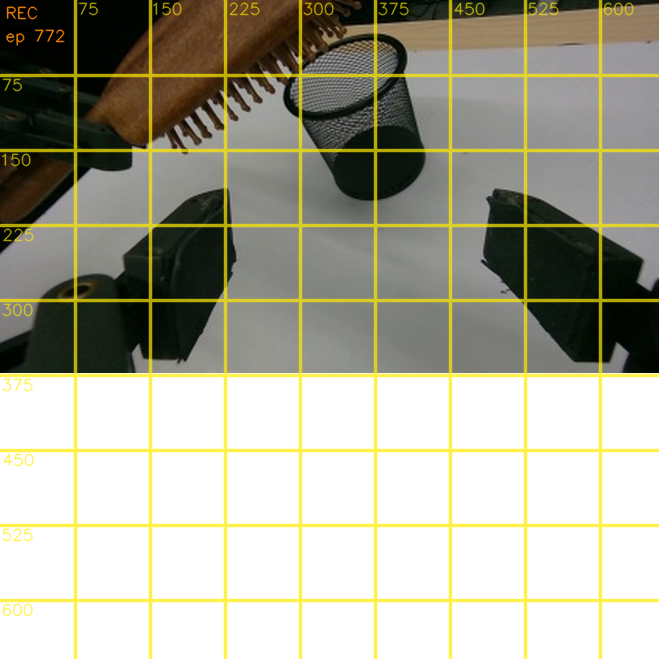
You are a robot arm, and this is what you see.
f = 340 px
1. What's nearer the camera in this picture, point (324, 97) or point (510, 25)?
point (324, 97)
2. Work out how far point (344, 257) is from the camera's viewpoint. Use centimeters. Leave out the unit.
25.8
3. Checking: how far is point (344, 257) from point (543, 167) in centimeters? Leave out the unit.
15.9
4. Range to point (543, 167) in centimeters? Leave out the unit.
24.2
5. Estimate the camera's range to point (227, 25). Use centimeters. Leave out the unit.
12.9
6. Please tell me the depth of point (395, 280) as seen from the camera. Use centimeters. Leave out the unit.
23.2
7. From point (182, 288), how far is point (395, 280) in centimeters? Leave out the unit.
18.7
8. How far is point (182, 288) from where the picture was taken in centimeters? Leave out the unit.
6.7
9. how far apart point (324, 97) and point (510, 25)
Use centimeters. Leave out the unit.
27.0
